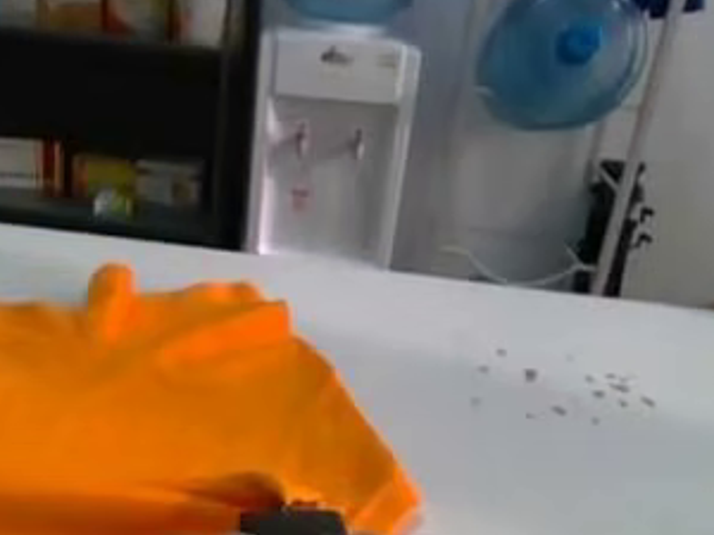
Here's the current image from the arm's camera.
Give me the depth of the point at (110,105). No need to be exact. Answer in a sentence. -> The point at (110,105) has a depth from the camera of 72 inches.
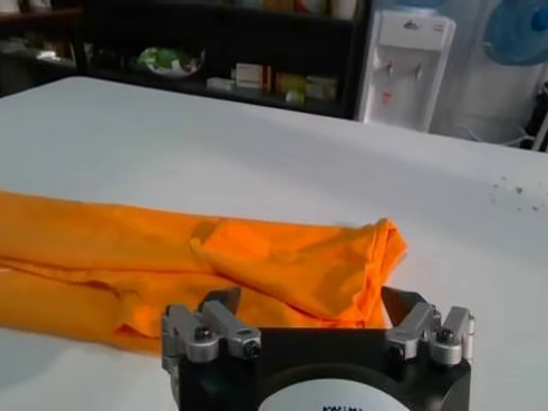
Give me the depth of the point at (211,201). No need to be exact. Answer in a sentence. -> The point at (211,201) has a depth from the camera of 17 inches.
